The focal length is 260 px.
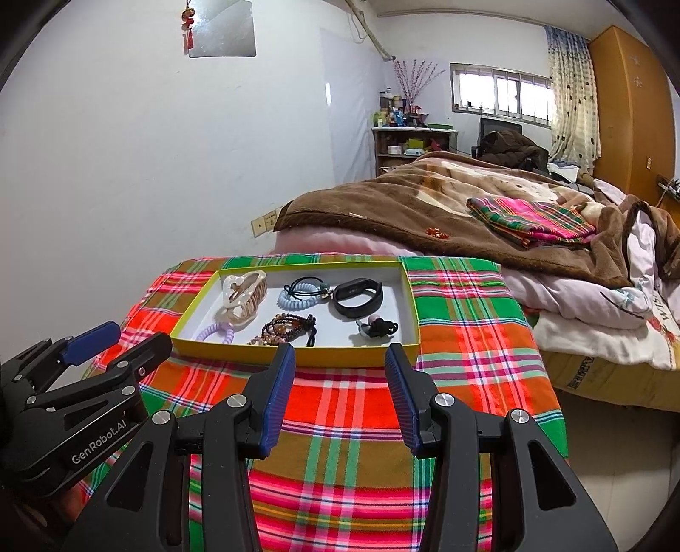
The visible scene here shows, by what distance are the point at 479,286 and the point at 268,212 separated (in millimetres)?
1213

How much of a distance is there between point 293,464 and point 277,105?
1.49 metres

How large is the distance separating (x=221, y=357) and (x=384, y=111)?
2535 millimetres

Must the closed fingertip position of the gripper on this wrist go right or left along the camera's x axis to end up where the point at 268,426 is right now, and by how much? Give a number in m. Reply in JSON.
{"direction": "left", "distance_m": 0.023}

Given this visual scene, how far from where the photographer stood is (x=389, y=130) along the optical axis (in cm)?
204.8

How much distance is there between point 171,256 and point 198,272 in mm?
635

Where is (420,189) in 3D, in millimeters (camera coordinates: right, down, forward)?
(253, -293, 737)

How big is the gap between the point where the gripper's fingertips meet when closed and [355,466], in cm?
11.3

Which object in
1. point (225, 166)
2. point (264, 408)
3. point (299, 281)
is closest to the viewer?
point (264, 408)

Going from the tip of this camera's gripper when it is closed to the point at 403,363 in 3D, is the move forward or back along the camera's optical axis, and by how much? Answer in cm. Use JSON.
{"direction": "back", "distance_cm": 2.8}

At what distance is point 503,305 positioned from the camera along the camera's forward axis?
0.981 ft

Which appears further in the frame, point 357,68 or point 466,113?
point 466,113

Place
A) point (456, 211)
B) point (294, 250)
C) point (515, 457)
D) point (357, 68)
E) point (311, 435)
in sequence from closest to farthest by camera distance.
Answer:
point (515, 457) < point (311, 435) < point (294, 250) < point (456, 211) < point (357, 68)

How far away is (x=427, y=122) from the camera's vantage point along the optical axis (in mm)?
2111

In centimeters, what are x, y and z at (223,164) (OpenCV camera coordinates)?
(-51.2, -53.7, 100.1)

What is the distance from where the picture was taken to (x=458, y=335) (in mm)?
268

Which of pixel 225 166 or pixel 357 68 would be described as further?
pixel 357 68

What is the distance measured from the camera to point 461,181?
927mm

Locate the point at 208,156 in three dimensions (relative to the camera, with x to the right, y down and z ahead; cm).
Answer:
(-55.4, -55.0, 92.0)

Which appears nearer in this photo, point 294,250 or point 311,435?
point 311,435

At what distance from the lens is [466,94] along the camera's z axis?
1.80 metres

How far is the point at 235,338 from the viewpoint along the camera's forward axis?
0.968 feet

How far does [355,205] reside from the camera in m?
0.59

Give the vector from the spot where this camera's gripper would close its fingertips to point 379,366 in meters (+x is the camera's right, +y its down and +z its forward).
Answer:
(0.040, 0.045, 0.122)

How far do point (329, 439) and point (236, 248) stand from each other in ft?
3.84

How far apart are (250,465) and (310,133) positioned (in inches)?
65.17

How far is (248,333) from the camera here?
30.2 cm
